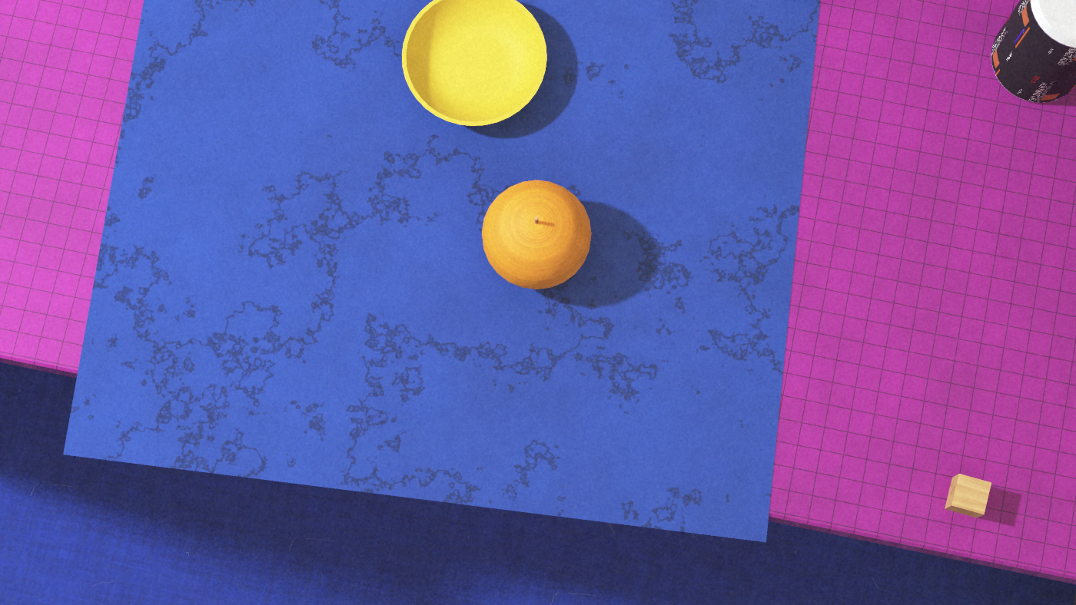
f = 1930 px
the block at 968,495 camera distance (m)	1.29
lens-to-bowl at 474,59 distance (m)	1.37
range to the point at 589,242 (m)	1.31
true distance the block at 968,495 to the bowl at 474,59 (m)	0.46
